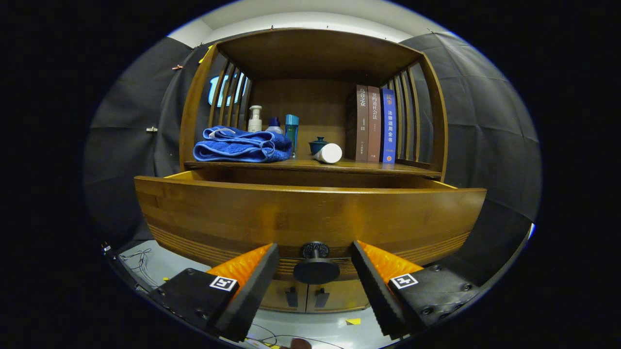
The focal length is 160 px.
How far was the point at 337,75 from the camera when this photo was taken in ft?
1.562

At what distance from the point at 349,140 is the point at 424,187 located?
31.5 centimetres

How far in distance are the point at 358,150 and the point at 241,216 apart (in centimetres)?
38.0

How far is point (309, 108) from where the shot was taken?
1.809 feet

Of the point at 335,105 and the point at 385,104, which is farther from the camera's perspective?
the point at 335,105

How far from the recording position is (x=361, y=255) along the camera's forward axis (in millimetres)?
113

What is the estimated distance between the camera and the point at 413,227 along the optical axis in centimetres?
14.4

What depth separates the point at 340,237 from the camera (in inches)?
5.57

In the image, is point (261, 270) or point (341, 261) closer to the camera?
point (261, 270)

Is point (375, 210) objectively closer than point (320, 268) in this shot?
No

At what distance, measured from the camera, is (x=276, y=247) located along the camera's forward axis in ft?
0.432

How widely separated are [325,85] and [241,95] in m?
0.328

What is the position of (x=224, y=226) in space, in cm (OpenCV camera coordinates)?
(-9.0, 5.3, 13.6)

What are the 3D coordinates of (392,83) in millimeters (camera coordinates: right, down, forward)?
(278, -399, 412)

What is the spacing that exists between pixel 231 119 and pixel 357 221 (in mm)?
490

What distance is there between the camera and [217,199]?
5.12 inches

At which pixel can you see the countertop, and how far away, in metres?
(310, 166), 0.251 metres

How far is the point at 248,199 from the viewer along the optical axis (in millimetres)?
131
